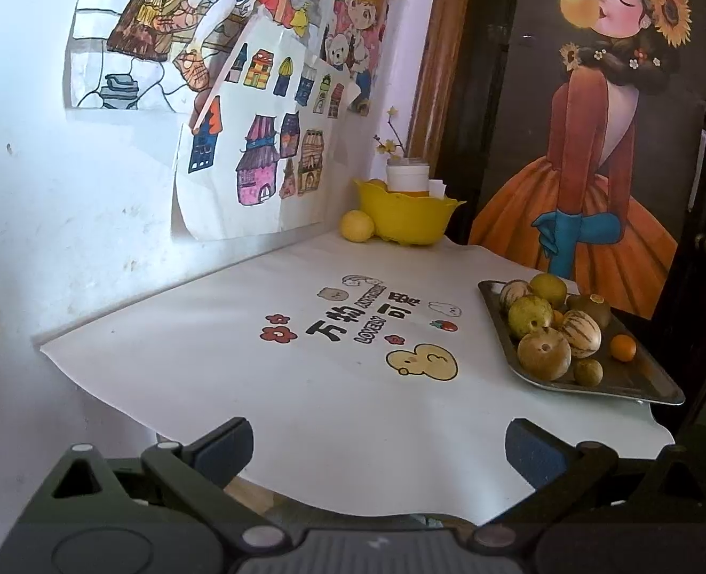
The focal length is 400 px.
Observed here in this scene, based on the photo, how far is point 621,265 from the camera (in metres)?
0.909

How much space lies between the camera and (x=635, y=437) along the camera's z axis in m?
0.250

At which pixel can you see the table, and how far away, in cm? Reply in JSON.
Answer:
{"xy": [323, 468], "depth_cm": 19.6}

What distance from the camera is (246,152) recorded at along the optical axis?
1.421ft

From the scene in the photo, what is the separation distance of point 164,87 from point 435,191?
58.2 cm

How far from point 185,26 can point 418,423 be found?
0.387m

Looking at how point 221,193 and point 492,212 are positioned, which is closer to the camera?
point 221,193

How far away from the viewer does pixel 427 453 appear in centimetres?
21.9

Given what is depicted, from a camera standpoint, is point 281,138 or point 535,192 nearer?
point 281,138

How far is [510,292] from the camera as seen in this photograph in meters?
0.470

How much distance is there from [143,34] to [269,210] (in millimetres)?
290

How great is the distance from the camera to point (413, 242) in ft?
2.390

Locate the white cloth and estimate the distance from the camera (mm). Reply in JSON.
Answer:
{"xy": [270, 383], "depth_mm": 262}

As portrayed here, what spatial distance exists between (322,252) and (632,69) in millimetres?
976

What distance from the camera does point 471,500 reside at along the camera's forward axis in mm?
183

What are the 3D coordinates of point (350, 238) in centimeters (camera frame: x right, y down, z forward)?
(-0.4, -8.4, 69.4)

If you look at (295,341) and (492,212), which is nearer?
(295,341)

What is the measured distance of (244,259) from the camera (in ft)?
1.645

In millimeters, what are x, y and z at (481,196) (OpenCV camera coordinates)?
(342, -249, 1014)
